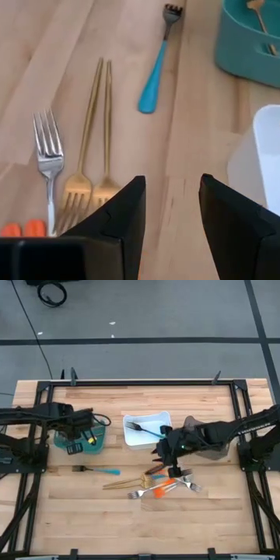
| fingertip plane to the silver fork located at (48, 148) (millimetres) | 145 |
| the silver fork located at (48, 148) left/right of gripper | left |
